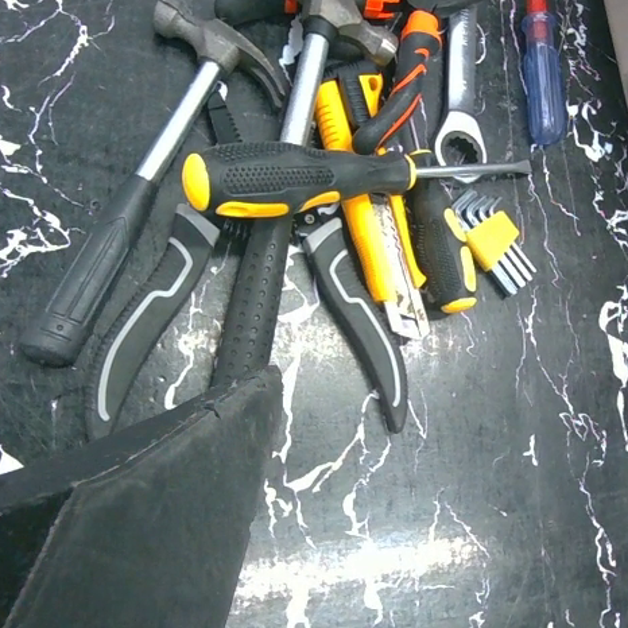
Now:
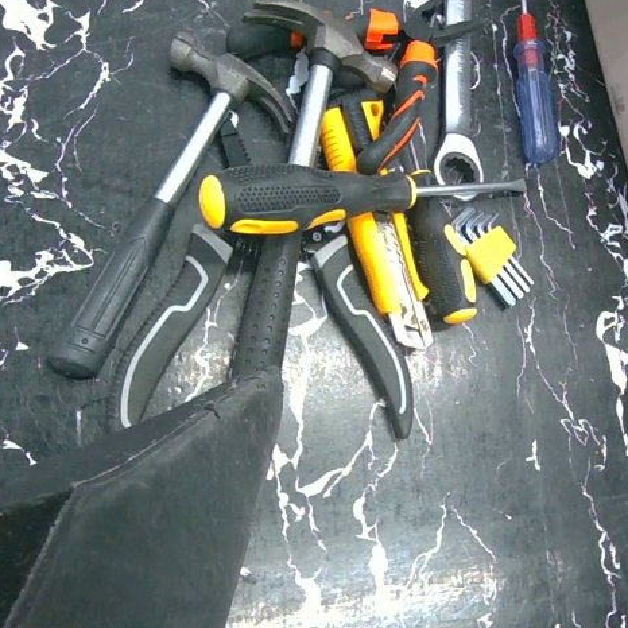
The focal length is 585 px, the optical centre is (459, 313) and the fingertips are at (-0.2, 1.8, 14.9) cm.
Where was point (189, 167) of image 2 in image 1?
[173, 142]
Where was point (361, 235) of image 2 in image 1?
[357, 218]
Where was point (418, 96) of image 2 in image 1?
[419, 70]
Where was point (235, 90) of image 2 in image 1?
[224, 60]
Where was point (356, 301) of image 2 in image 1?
[350, 288]
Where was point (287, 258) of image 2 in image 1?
[277, 241]
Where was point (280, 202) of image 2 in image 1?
[269, 183]
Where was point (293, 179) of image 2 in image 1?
[283, 159]
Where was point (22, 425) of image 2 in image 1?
out of view
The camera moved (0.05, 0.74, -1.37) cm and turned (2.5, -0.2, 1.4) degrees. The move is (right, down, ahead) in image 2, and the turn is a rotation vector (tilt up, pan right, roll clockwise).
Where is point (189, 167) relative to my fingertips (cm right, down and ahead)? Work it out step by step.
In image 1: (173, 142)
Lens distortion: small
Without the rotation = (173, 142) rotated by (-2.5, 0.2, -1.4) degrees = (175, 177)
Disparity in x = 175 − 189 = -14 px
Pixels from centre = 175 − 459 = -284 px
Depth = (focal length × move right − pixels from centre × move ahead) / disparity = (585 × 0.05 − (-284) × (-1.37)) / (-14) = (29.25 − 389.08) / (-14) = -359.83 / (-14) = 25.7 cm
Right of the camera = (x − centre x) × depth / focal length = (189 − 459) × 25.7 / 585 = -11.9 cm
Down from the camera = (y − centre y) × depth / focal length = (167 − 313) × 25.7 / 585 = -6.4 cm
Offset = (right, down, depth) − fingertips = (-11.9, -6.4, 25.7) − (-0.2, 1.8, 14.9) = (-11.7, -8.2, 10.8) cm
Would the fingertips close on that exact spot? no
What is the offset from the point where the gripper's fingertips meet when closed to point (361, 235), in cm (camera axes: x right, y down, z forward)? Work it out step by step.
In image 1: (357, 218)
Lens distortion: small
Without the rotation = (357, 218) rotated by (-2.5, 0.2, -1.4) degrees = (358, 247)
Disparity in y = 247 − 235 = 12 px
Pixels from centre = 247 − 313 = -66 px
Depth = (focal length × move down − pixels from centre × move ahead) / disparity = (585 × 0.74 − (-66) × (-1.37)) / 12 = (432.9 − 90.42) / 12 = 342.48 / 12 = 28.5 cm
Right of the camera = (x − centre x) × depth / focal length = (361 − 459) × 28.5 / 585 = -4.8 cm
Down from the camera = (y − centre y) × depth / focal length = (235 − 313) × 28.5 / 585 = -3.8 cm
Offset = (right, down, depth) − fingertips = (-4.8, -3.8, 28.5) − (-0.2, 1.8, 14.9) = (-4.6, -5.6, 13.6) cm
Would the fingertips close on that exact spot? no
